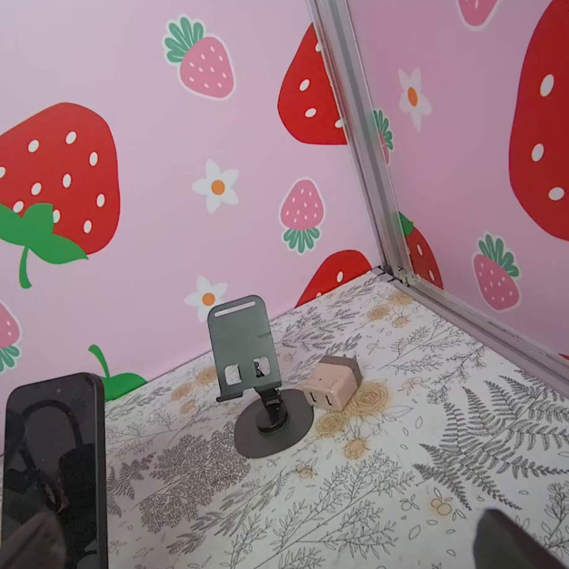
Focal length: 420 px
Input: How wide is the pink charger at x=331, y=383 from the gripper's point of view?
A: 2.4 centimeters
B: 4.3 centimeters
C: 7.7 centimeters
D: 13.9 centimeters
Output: B
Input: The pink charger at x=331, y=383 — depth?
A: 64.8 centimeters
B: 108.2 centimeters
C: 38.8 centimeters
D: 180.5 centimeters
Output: C
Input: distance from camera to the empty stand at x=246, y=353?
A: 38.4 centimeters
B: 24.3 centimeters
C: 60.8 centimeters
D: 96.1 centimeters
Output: A
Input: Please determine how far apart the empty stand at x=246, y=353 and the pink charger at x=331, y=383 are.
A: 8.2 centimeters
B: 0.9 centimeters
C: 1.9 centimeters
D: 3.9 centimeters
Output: A
